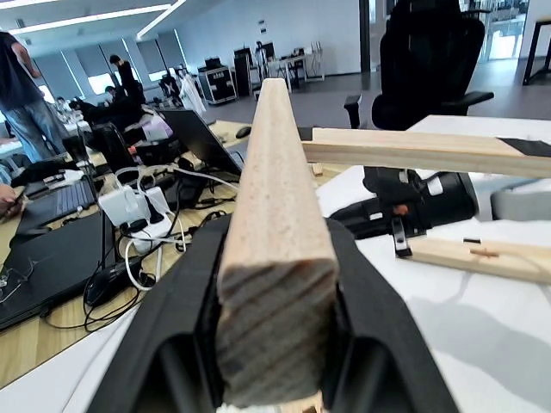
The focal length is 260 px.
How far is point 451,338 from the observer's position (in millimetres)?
310

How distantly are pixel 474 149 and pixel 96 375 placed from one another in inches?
19.94

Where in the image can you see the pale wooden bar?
[281, 156]

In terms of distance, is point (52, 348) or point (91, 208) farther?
point (91, 208)

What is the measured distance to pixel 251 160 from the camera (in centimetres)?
9.4

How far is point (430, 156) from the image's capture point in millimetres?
168

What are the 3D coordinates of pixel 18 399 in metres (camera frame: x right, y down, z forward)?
(-0.362, 0.266, 0.358)

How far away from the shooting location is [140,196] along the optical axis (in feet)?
2.140

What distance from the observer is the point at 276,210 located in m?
0.070

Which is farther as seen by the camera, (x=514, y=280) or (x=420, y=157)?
(x=514, y=280)

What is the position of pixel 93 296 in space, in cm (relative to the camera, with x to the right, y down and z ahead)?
(-33.2, 15.5, 48.2)

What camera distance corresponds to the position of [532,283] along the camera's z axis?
34.5 cm

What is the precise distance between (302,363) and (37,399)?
49.4 centimetres

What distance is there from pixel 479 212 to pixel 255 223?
24.6cm

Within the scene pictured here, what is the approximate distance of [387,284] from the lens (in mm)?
63

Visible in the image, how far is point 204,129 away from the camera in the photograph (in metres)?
0.740

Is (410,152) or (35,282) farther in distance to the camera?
(35,282)

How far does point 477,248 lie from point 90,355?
1.963ft
